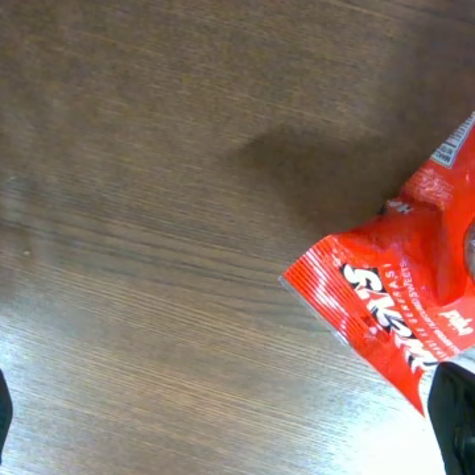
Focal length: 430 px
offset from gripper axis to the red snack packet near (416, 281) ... Right: 0.08 m, down: 0.02 m
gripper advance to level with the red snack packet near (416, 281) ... 0.08 m
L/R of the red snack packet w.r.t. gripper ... Right
